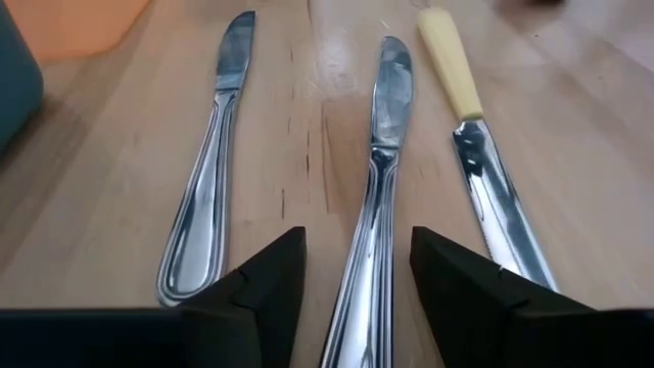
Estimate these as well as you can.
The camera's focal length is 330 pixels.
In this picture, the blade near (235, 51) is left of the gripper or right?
Left, I think.

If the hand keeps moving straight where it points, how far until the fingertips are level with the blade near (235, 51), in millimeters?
Estimated 94 millimeters.

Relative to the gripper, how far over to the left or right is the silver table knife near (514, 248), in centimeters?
Something like 4.9 centimeters right.

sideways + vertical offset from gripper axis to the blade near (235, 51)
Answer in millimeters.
Shift 61 millimeters left and 63 millimeters up.

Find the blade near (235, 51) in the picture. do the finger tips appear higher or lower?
In the picture, the finger tips appear lower than the blade near (235, 51).

